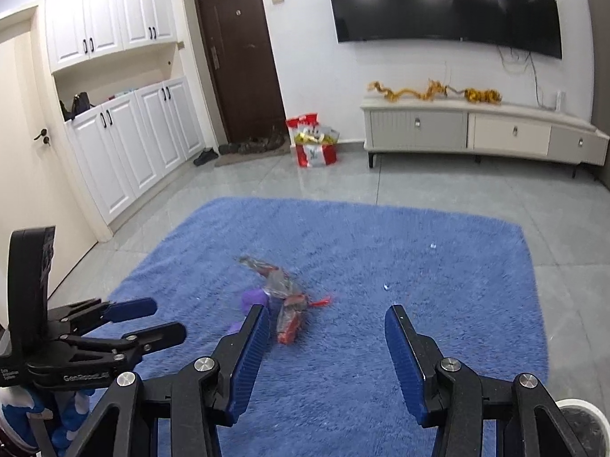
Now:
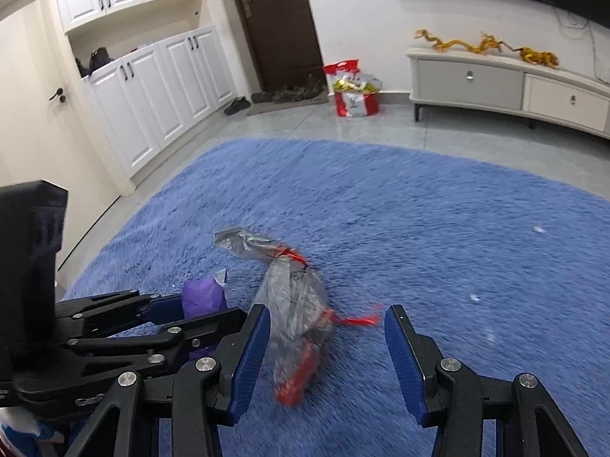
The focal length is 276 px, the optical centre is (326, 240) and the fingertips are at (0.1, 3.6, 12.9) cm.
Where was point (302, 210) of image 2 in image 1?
[279, 248]
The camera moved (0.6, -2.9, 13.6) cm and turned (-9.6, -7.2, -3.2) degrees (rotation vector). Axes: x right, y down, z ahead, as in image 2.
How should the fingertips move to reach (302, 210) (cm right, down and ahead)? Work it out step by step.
In image 1: (279, 248)
Lens distortion: small
With the camera's turn undone = (279, 248) rotated by (9.6, 7.2, 3.2) degrees = (315, 200)
Parallax in x = 315 - 302 = 13 px
Pixels from centre = 315 - 326 = -11 px
Depth = (focal length * move right - pixels from centre * move ahead) / parallax = (276 * 0.6 - (-11) * 13.6) / 13 = (165.6 - (-149.6)) / 13 = 315.2 / 13 = 24.2 cm
Right of the camera = (x - centre x) * depth / focal length = (302 - 326) * 24.2 / 276 = -2.1 cm
Down from the camera = (y - centre y) * depth / focal length = (210 - 240) * 24.2 / 276 = -2.6 cm
From the fingertips = (right, down, depth) - fingertips = (-2.1, -2.6, 24.2) - (0.1, 3.6, 12.9) = (-2.2, -6.2, 11.3) cm
Would closing now pinch that exact spot? no
